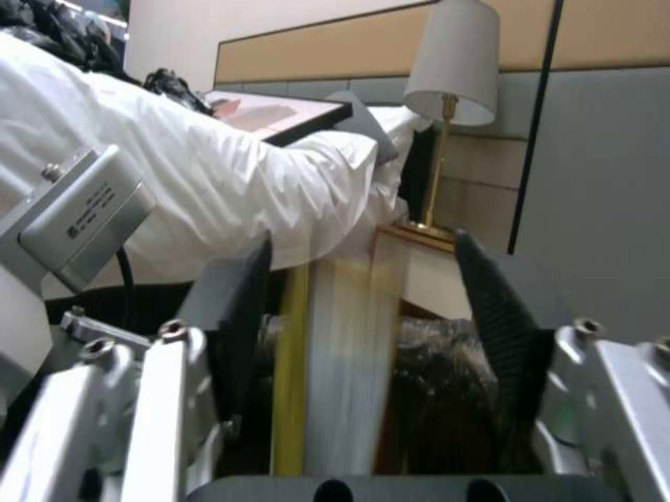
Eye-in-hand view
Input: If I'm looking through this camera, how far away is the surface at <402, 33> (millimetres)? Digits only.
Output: 1441
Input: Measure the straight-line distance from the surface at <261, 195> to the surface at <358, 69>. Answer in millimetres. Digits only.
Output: 1068
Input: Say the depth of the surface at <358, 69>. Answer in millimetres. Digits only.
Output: 1601
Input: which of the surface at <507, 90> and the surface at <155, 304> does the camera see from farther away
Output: surface at <507, 90>
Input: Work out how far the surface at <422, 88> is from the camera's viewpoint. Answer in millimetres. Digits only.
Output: 1062
